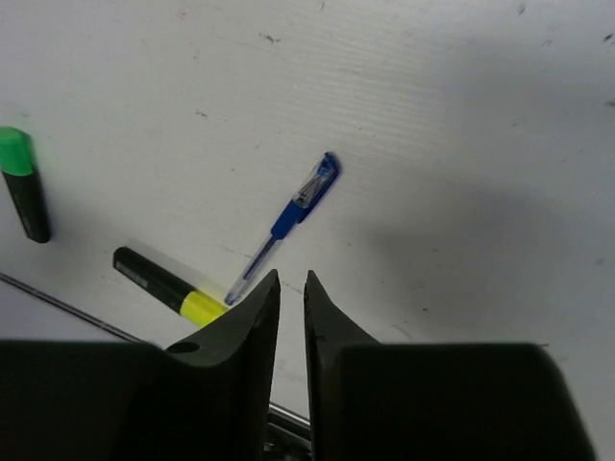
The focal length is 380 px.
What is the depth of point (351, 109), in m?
0.188
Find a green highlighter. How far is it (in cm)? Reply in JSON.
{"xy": [20, 175], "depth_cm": 29.6}
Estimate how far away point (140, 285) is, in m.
0.308
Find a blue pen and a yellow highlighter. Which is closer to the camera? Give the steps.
Blue pen: at (325, 172), depth ≈ 20.4 cm
Yellow highlighter: at (190, 303), depth ≈ 29.5 cm
Depths: 20.4 < 29.5
Closer to the camera: blue pen
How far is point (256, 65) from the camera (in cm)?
19.5
